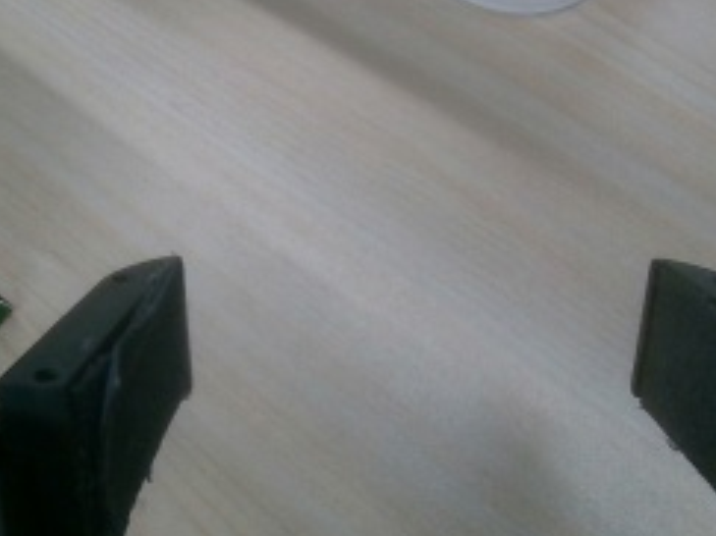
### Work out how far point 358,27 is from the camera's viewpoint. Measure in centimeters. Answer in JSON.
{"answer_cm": 17.2}

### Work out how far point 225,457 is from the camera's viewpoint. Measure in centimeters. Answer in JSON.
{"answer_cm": 12.8}

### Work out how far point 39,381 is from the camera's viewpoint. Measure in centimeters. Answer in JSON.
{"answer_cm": 6.3}

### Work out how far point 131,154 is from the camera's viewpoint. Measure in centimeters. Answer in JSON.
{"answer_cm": 15.5}

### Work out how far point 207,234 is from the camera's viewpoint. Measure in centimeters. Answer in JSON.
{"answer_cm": 14.7}

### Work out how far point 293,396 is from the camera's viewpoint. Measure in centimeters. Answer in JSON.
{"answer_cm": 13.3}

